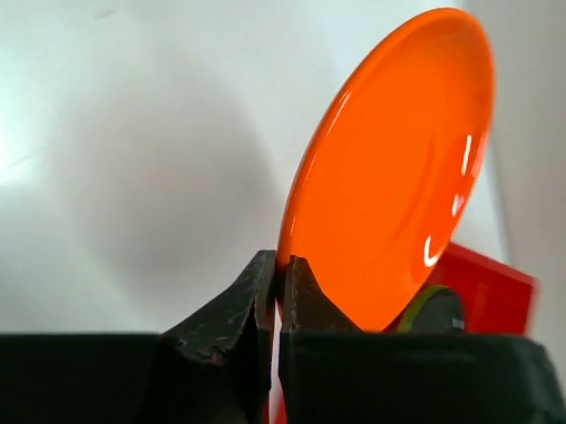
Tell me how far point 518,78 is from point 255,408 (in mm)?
634

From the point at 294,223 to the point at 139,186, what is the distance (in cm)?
20.4

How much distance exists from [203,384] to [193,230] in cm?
29.2

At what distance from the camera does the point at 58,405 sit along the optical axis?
3.1cm

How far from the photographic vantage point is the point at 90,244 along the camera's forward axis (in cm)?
28.5

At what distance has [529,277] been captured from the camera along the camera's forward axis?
0.593 m

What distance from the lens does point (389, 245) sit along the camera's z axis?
0.199 meters

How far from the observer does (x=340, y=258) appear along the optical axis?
17.4 centimetres

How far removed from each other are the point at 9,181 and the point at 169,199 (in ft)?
0.326

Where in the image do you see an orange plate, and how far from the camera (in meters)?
[399,166], 0.184 meters

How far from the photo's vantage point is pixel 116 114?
0.287 m

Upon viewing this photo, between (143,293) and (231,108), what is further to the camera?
(231,108)

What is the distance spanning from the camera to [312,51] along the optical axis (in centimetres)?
39.3

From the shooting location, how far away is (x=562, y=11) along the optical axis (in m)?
0.503

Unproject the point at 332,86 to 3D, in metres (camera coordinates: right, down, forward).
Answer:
(0.047, -0.119, 0.415)

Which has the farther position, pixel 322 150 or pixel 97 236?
pixel 97 236

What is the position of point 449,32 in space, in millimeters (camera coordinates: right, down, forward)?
(60, -65, 156)

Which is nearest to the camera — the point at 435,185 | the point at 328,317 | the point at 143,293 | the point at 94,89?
the point at 328,317
